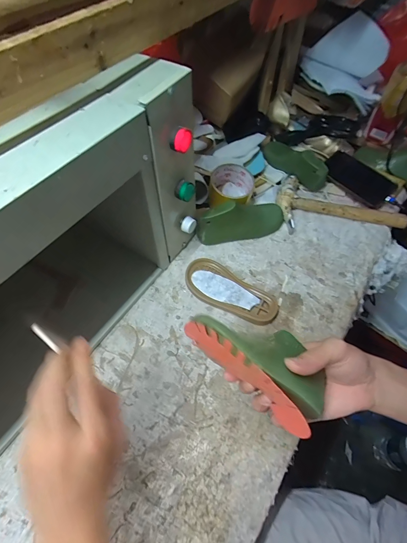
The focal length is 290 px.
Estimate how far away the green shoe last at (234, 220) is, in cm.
52.8
